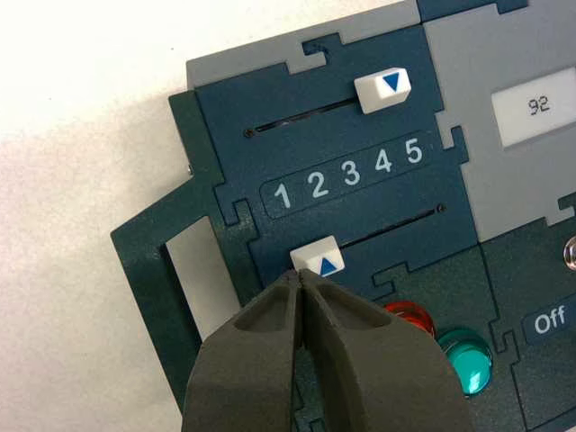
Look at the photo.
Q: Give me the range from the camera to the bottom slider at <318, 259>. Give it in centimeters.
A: 15.5 cm
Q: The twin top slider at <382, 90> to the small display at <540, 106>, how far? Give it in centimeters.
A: 9.1 cm
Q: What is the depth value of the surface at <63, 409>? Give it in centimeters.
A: 22.5 cm
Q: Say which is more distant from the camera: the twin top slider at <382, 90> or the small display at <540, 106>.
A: the small display
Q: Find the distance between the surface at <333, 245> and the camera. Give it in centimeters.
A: 15.8 cm
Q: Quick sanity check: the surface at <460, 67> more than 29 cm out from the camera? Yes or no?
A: no
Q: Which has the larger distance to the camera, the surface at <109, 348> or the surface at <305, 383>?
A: the surface at <109, 348>
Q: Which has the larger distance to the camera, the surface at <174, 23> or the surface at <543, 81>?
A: the surface at <174, 23>
